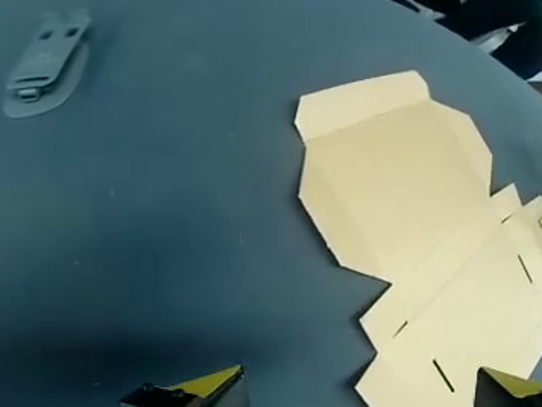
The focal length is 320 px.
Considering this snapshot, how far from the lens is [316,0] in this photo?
13.32 inches

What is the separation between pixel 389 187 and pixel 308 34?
0.189m

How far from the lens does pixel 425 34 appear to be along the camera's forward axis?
39.4 centimetres

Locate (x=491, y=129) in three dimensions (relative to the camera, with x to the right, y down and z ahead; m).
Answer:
(0.304, -0.122, 0.376)

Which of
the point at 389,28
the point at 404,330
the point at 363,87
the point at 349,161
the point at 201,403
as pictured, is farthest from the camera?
the point at 389,28

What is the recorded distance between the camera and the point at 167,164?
0.753 ft

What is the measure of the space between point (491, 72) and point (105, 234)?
0.598 metres

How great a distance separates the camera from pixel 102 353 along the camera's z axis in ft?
0.579

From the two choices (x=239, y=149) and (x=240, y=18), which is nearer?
(x=239, y=149)

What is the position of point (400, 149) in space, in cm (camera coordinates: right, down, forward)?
(12.4, -5.7, 29.8)

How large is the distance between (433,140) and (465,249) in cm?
12.7

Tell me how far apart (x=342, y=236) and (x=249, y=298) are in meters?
0.089

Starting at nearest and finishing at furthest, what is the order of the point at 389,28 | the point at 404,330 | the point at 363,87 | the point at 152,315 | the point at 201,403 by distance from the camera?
the point at 201,403, the point at 152,315, the point at 404,330, the point at 363,87, the point at 389,28

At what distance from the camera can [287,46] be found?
29.8cm

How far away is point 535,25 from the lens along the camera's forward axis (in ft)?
2.357

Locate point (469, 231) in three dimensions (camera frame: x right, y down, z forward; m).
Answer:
(0.213, 0.025, 0.297)

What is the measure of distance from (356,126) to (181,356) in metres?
0.241

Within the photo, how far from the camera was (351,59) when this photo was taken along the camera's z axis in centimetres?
31.9

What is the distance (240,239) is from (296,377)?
10.7 centimetres

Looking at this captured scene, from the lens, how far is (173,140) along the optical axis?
23.6cm

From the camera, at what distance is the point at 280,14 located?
31.1 cm

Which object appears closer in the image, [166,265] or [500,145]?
[166,265]
